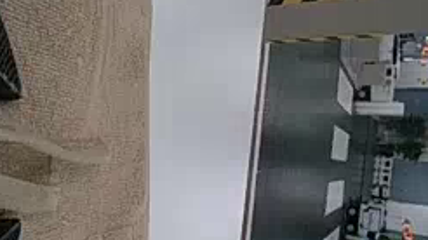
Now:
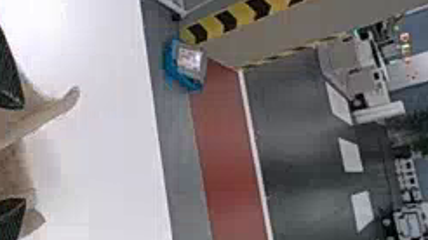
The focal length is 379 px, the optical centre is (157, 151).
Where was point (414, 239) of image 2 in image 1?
[371, 232]
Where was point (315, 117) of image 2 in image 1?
[320, 100]
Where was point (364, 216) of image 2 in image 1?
[334, 202]
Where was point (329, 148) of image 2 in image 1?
[323, 133]
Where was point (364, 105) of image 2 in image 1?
[367, 98]
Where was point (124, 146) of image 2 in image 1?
[228, 174]
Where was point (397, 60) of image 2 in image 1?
[413, 59]
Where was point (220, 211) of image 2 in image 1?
hidden
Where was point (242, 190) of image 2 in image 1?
hidden
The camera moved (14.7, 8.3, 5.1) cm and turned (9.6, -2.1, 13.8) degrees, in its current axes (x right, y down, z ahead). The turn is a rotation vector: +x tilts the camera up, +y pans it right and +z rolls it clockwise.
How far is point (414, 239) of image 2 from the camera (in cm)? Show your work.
In image 1: (371, 232)
Lens distortion: small
With the camera's turn undone = (371, 232) rotated by (-9.6, 2.1, -13.8) degrees = (421, 244)
Parallax in x = 421 − 414 = 7 px, too small to triangulate
Depth by eye ≈ 770.5 cm
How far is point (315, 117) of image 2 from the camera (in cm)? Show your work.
In image 1: (320, 100)
Lens distortion: small
With the camera's turn undone = (320, 100) rotated by (-9.6, 2.1, -13.8) degrees = (324, 124)
Parallax in x = 324 − 315 = 9 px, too small to triangulate
Depth by eye ≈ 508.3 cm
